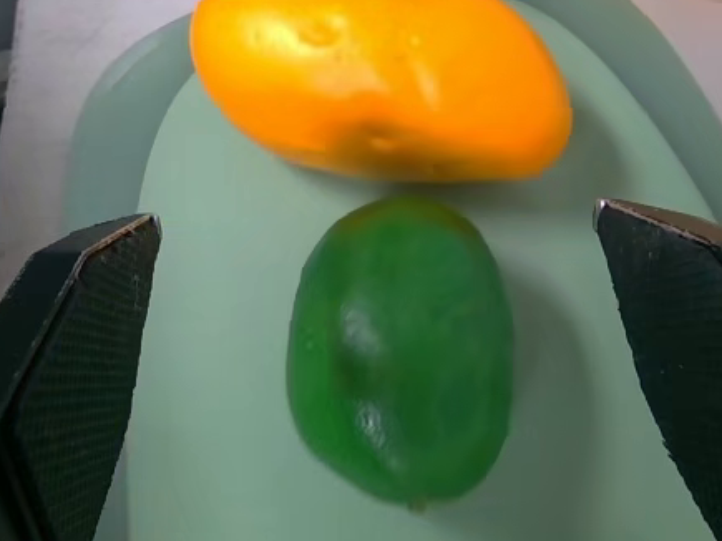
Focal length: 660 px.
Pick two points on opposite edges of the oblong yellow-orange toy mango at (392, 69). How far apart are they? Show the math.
Actual size ~ 10.3 cm
Edges: (192, 49), (565, 87)
Size in the image = sqrt((565 - 192)**2 + (87 - 49)**2) = 375 px
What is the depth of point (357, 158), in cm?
17.3
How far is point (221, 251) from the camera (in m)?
0.20
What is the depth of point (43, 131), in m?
0.23
